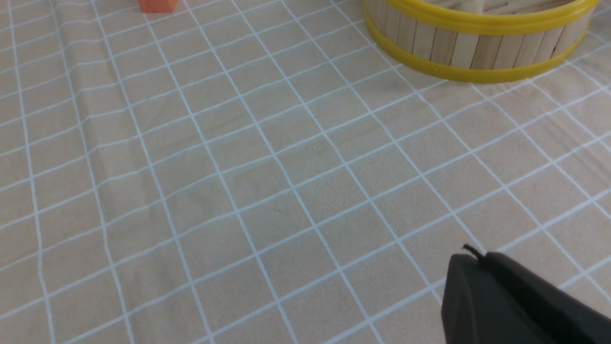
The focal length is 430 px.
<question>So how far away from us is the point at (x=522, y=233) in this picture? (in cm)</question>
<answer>31.0</answer>
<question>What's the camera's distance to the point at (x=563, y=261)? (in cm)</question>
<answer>29.6</answer>
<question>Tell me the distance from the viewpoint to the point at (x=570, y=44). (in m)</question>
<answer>0.392</answer>
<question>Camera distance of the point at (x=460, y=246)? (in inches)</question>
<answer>12.1</answer>
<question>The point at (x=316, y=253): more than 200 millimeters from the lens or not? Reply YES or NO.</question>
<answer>YES</answer>
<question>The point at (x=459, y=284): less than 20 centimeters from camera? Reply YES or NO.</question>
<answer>YES</answer>
